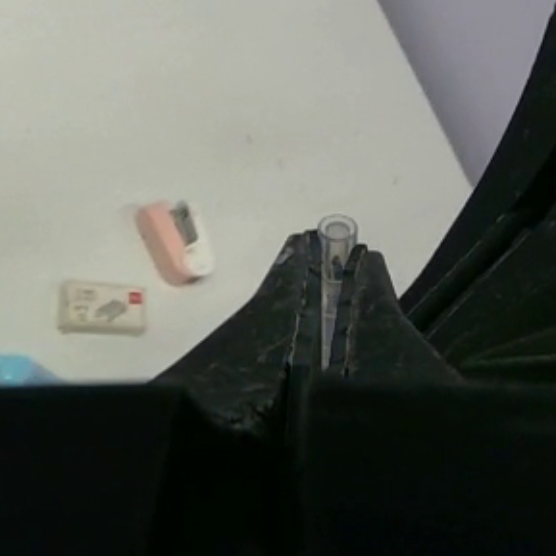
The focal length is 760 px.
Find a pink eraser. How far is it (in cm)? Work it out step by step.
Pixel: (170, 227)
Endpoints: (160, 203), (195, 280)
Apparent span = √((195 - 160)² + (280 - 203)²) = 85 px
Real span ≈ 6.3 cm
Distance from the camera = focal length · real span / apparent span = 760 · 6.3 / 85 = 56.3 cm
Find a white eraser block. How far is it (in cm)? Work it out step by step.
Pixel: (93, 306)
Endpoints: (60, 307), (145, 307)
Apparent span = 145 - 60 = 85 px
Real span ≈ 5.5 cm
Distance from the camera = focal length · real span / apparent span = 760 · 5.5 / 85 = 49.2 cm
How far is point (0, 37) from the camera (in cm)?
55.9
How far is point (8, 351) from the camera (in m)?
0.460
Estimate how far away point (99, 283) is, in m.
0.507
